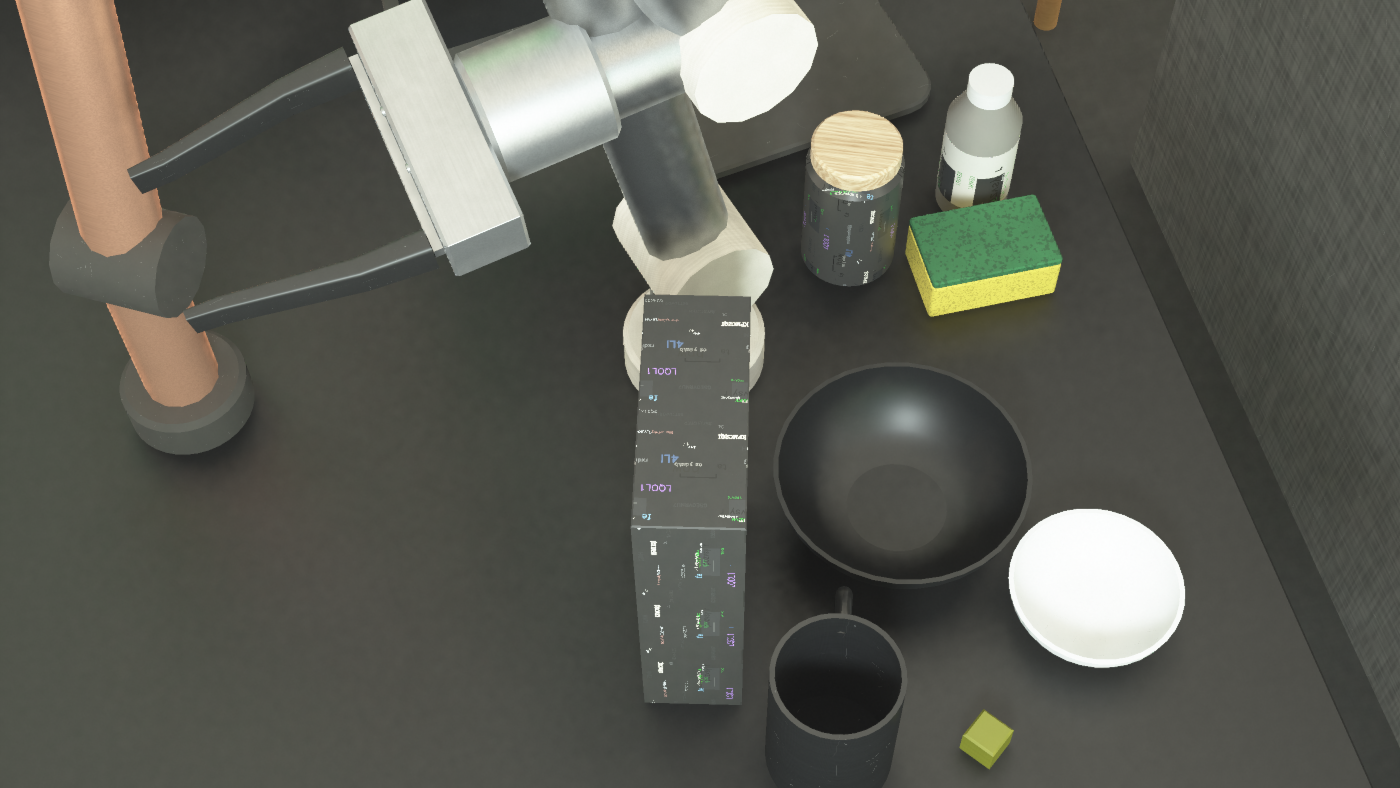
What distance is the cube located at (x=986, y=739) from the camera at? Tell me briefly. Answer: I'd say 1.10 meters.
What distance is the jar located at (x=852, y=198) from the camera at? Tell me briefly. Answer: I'd say 1.22 meters.
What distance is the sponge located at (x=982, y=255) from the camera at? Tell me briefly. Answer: I'd say 1.27 meters.
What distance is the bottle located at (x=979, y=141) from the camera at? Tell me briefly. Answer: I'd say 1.27 meters.
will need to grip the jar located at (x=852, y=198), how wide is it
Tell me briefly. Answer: That'd be about 0.06 meters.
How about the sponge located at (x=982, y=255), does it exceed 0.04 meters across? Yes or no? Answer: Yes
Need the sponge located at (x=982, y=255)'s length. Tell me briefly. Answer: 0.10 meters or so.
